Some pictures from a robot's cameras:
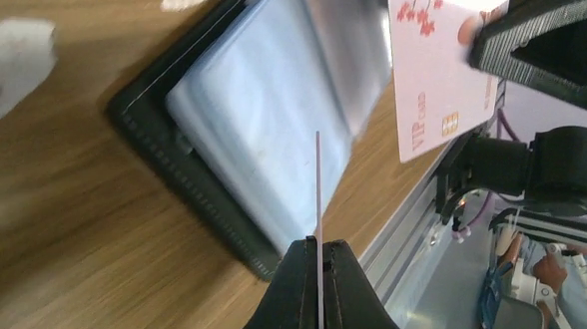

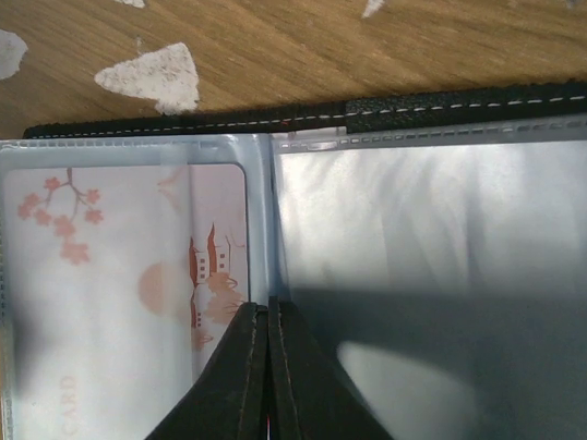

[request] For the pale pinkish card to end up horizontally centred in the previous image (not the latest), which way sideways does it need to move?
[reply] left
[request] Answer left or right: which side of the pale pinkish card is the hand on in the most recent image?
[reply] right
